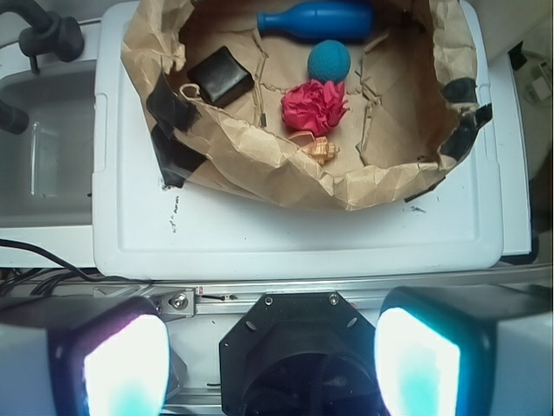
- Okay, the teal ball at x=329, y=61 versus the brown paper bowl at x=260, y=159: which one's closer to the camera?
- The brown paper bowl.
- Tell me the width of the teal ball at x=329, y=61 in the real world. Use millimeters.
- About 38 mm.
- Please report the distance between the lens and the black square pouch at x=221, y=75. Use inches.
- About 10.3 in.
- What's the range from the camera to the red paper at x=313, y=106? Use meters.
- About 0.252 m.
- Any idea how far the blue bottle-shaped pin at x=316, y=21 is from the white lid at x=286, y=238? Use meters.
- About 0.207 m.
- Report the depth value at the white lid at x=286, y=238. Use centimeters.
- About 27.5 cm.
